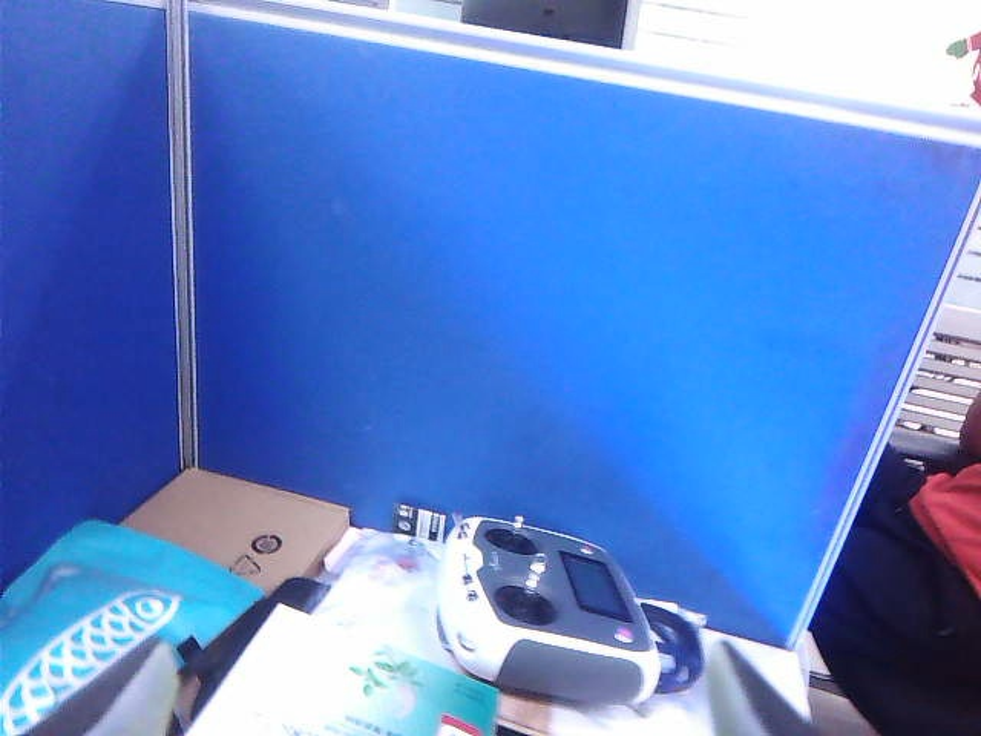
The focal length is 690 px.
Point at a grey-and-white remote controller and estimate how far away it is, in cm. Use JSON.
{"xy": [544, 606], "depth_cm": 49.3}
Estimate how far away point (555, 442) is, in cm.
58.9
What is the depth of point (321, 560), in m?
0.611
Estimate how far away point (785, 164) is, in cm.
46.8
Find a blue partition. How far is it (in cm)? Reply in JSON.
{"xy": [538, 307], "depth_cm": 54.7}
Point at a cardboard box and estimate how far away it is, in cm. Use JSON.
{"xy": [230, 522], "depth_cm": 62.6}
